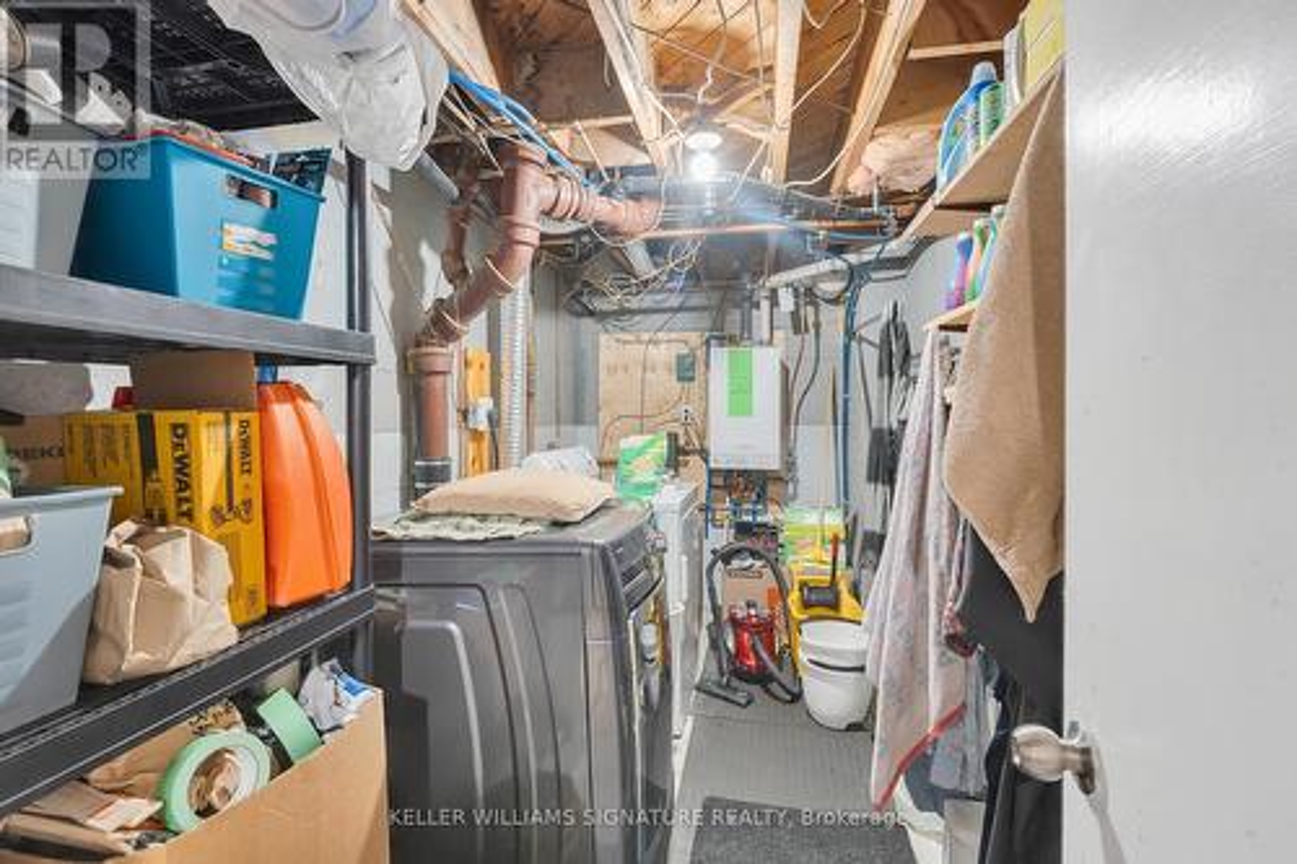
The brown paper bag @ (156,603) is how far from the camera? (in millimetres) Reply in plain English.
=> That's 784 millimeters.
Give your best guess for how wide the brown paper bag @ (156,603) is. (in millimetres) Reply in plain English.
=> 159 millimeters
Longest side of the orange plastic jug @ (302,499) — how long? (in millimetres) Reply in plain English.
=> 297 millimeters end to end.
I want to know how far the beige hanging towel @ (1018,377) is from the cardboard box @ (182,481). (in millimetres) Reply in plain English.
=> Roughly 1071 millimeters in a straight line.
